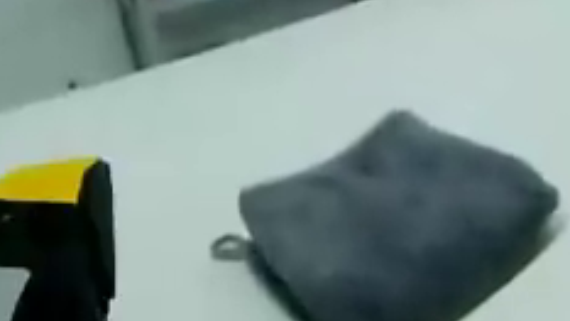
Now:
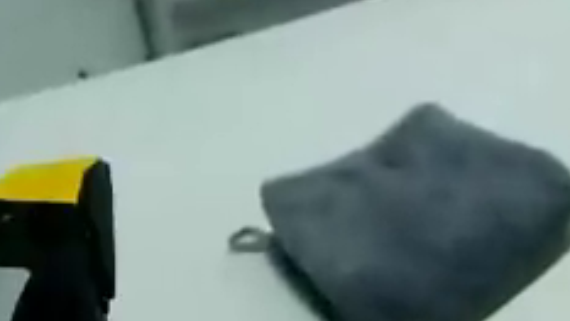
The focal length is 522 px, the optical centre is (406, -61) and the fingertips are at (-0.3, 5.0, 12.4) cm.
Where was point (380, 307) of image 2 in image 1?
[359, 310]
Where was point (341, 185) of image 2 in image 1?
[318, 191]
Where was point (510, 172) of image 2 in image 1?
[481, 178]
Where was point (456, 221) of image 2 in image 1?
[426, 227]
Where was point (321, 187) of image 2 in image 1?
[299, 194]
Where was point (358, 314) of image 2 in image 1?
[335, 319]
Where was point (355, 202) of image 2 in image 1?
[334, 208]
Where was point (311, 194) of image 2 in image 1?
[290, 201]
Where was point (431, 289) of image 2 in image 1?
[404, 293]
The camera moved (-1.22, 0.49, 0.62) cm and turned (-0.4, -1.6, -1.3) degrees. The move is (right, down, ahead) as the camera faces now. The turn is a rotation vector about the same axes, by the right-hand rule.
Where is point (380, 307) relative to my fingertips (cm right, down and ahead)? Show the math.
In image 1: (359, 310)
Lens distortion: too large to triangulate
Depth by eye: about 23.2 cm
Right of the camera: about -1.4 cm
Down from the camera: about 20.0 cm
Offset = (right, down, depth) - fingertips = (-1.4, 20.0, 23.2) - (-0.3, 5.0, 12.4) = (-1.1, 15.0, 10.8) cm
Between the fingers? no
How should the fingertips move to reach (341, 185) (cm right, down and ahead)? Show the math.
In image 1: (318, 191)
Lens distortion: too large to triangulate
Depth by eye: about 34.9 cm
Right of the camera: about -4.7 cm
Down from the camera: about 17.9 cm
Offset = (right, down, depth) - fingertips = (-4.7, 17.9, 34.9) - (-0.3, 5.0, 12.4) = (-4.4, 12.9, 22.5) cm
Between the fingers? no
